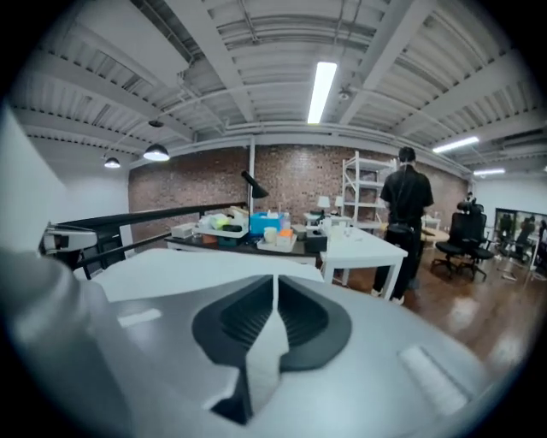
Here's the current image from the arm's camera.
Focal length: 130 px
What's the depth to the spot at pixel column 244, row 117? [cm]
I'd say 254.3cm.

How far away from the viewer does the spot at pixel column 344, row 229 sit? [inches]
About 42.7in.

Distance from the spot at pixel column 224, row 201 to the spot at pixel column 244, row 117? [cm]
My estimate is 207.7cm.

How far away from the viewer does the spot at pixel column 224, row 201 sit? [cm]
The spot at pixel column 224, row 201 sits about 311.6cm away.

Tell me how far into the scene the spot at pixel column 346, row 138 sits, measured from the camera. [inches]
It's 101.7in away.

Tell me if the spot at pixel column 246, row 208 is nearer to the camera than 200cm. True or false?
false

